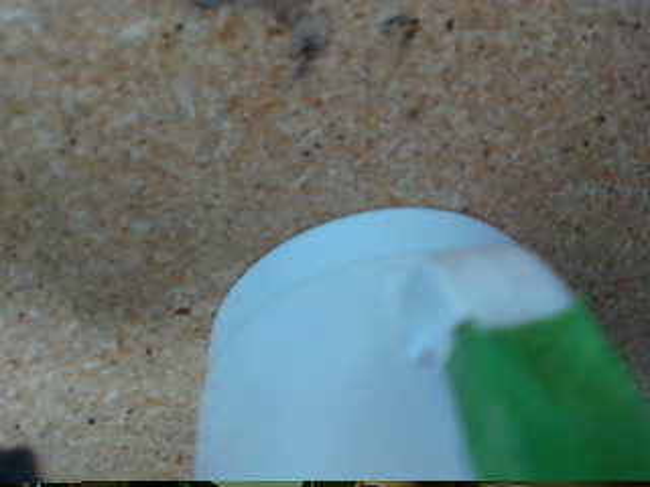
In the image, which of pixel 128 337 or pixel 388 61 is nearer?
pixel 388 61

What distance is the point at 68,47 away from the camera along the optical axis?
0.251 ft

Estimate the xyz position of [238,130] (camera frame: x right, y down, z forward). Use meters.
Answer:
(-0.013, -0.016, 0.087)

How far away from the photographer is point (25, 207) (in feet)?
0.293

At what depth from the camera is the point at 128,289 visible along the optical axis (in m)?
0.102

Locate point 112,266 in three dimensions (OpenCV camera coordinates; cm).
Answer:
(-3.5, 0.4, 9.9)

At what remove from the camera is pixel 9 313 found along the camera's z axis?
101 millimetres

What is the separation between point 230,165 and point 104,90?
0.063 feet

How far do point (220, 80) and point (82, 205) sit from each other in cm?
2.8

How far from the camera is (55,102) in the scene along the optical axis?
8.0cm

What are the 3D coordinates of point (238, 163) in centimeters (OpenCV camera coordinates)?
(-1.4, -1.2, 9.0)

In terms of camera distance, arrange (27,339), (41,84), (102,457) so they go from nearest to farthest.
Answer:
(41,84) → (27,339) → (102,457)

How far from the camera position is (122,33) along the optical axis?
76 mm

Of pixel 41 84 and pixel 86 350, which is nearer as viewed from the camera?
pixel 41 84

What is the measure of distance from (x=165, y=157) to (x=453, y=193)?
45mm

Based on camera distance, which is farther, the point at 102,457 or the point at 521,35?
the point at 102,457

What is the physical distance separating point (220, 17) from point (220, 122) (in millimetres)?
14

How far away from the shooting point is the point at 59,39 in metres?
0.076

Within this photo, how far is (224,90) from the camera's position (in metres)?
0.083

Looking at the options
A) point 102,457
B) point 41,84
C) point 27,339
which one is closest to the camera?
point 41,84

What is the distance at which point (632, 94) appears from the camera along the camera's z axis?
0.093 metres
